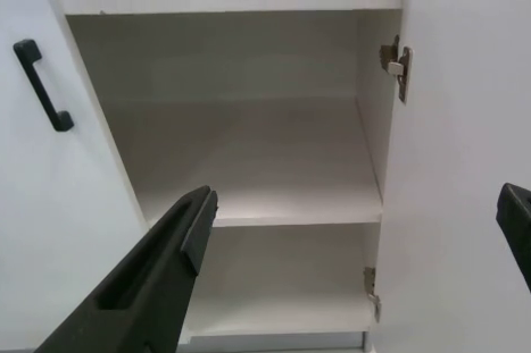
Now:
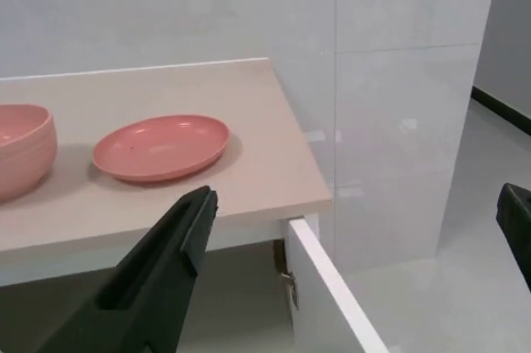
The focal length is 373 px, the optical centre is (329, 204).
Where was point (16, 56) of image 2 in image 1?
out of view
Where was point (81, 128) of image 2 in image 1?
out of view
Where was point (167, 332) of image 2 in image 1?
on the gripper
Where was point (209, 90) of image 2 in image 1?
out of view
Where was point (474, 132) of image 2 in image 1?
out of view
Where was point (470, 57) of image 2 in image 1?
out of view
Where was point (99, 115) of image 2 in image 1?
out of view
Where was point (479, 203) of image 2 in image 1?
out of view
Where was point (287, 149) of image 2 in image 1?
out of view
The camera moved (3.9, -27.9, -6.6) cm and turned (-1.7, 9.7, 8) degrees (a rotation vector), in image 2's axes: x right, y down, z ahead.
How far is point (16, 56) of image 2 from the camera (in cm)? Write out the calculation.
Match in image 1: out of view, so can't triangulate
Depth ≈ 76.8 cm
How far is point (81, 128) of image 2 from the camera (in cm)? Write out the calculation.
Match in image 1: out of view, so can't triangulate
Depth ≈ 53.3 cm
